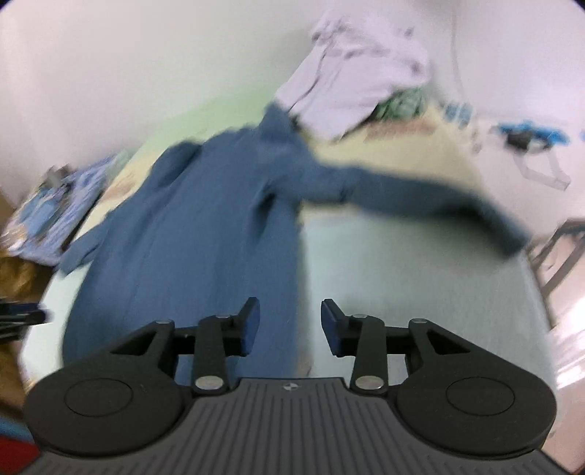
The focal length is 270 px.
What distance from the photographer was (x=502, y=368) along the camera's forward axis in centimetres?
5.1

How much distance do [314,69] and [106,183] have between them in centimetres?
68.5

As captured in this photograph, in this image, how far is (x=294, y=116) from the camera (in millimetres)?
508

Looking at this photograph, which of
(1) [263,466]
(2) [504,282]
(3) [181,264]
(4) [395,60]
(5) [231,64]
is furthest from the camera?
(5) [231,64]

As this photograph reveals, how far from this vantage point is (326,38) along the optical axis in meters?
0.459

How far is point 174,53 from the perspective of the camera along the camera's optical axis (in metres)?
0.588

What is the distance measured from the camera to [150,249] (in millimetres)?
343

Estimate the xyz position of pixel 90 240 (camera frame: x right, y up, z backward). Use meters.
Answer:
(-0.341, -0.001, -0.367)

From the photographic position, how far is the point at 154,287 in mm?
296

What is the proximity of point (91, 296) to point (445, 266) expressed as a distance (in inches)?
17.10

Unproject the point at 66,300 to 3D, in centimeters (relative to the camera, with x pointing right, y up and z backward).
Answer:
(-38.4, -10.3, -33.4)

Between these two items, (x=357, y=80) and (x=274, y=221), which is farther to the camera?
(x=357, y=80)

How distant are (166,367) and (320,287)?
0.200 m

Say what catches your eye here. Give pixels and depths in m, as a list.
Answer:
- bed [403, 278]: 0.241 m

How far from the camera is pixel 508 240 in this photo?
0.209m

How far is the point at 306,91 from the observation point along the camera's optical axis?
19.42 inches

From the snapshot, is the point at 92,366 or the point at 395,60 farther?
the point at 395,60

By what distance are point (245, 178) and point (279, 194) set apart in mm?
83
